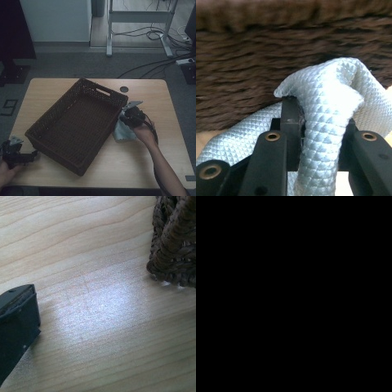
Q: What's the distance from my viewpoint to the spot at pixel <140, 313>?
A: 0.096 meters
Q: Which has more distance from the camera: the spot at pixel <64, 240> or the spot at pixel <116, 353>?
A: the spot at pixel <64, 240>
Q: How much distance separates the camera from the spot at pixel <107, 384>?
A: 0.086 meters
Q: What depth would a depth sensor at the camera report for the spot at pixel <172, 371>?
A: 0.085 meters
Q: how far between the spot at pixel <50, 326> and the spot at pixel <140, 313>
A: 0.049 meters
